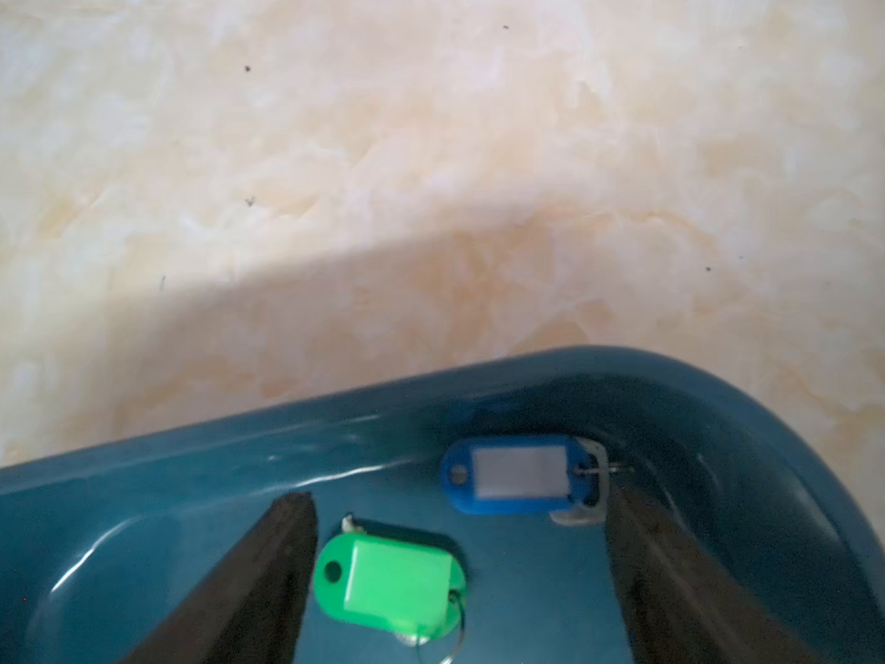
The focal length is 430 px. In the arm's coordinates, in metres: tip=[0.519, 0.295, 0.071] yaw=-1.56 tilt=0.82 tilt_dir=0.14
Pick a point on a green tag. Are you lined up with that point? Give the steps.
Green tag: at (385, 583)
Where the gripper would land if lowered straight down: (478, 500)
Error right in the picture: about -0.029 m
Error up in the picture: about -0.023 m
Picture right, in the arm's axes = (cos(yaw), sin(yaw)) = (cos(-1.56), sin(-1.56)) = (0.011, -1.000)
Picture up, in the arm's axes = (-sin(yaw), cos(yaw)) = (1.000, 0.011)
Move = error right * picture right + error up * picture up = -0.029 * (0.011, -1.000) + (-0.023) * (1.000, 0.011) = (-0.023, 0.029) m
Goal = tip + move = (0.519, 0.295) + (-0.023, 0.029) = (0.496, 0.324) m
Distance to move = sqrt((-0.023)^2 + 0.029^2) = 0.037 m
Lined up (within 0.02 m)? 0.037 >= 0.02, so no
